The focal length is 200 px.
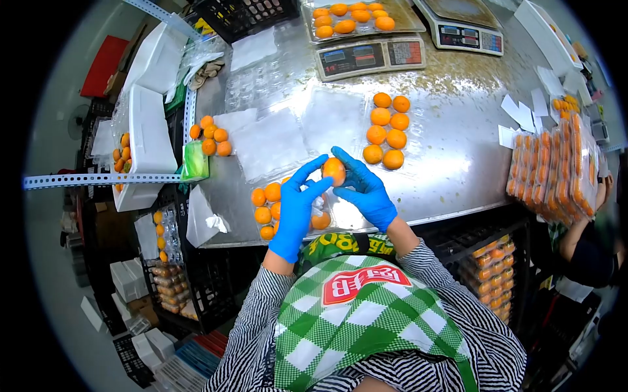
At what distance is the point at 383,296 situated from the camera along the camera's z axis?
0.181 meters

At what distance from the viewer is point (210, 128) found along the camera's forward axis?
565mm

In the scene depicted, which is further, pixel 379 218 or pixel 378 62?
pixel 378 62

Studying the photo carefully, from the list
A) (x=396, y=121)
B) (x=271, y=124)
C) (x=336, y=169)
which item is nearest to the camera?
(x=336, y=169)

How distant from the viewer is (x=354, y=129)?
20.33 inches

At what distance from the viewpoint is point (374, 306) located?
0.167 m

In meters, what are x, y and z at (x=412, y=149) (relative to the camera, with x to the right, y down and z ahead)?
(0.229, -0.132, 0.499)

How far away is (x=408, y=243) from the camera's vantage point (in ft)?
1.081

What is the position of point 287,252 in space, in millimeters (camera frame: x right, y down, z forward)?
(-63, 86, 306)

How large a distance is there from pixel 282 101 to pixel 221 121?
0.772ft

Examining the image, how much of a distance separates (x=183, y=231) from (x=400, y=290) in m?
0.727

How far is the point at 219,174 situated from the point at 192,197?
0.531 ft

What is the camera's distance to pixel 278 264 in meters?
0.314

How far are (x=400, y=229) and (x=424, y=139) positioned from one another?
30.5 cm

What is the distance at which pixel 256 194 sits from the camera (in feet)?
1.768

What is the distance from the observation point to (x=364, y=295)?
0.621 feet

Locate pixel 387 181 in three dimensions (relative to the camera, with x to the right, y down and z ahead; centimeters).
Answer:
(16.0, -4.6, 52.1)

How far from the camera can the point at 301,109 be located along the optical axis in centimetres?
55.4

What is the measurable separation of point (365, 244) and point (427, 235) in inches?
15.10

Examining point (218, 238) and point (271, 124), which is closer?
point (271, 124)

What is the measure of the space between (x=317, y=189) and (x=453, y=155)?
422mm

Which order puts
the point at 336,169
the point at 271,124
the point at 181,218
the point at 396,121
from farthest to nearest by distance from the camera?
the point at 181,218, the point at 271,124, the point at 396,121, the point at 336,169

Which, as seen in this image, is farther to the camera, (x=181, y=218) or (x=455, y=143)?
(x=181, y=218)
